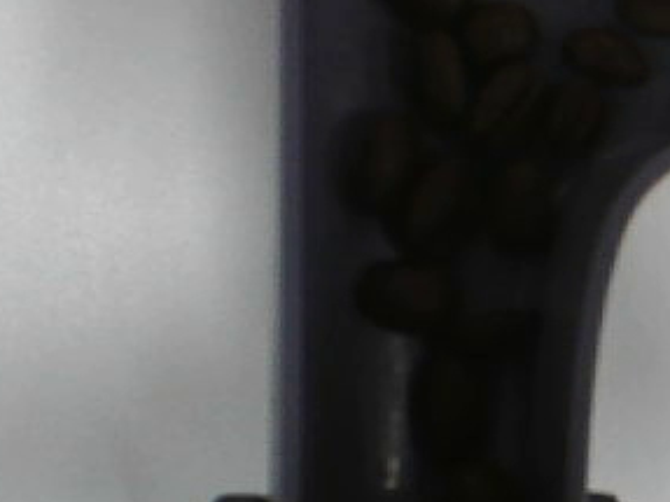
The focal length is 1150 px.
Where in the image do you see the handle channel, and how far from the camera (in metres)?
(437, 468), 0.121 metres

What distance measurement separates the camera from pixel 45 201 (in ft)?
0.523

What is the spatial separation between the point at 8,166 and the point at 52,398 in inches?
1.26

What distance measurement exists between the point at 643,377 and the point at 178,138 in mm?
76

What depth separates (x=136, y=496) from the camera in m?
0.164

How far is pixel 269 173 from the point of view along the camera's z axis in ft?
0.529

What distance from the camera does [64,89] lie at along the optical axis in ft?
0.518

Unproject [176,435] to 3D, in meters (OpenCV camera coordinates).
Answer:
(-0.022, 0.026, 0.164)

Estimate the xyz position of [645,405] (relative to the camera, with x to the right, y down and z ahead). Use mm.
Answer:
(46, 23, 169)

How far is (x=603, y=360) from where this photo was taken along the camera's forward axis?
0.167 metres

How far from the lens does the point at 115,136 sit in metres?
0.159

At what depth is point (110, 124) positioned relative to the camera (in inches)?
6.25

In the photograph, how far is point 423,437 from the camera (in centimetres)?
12.1
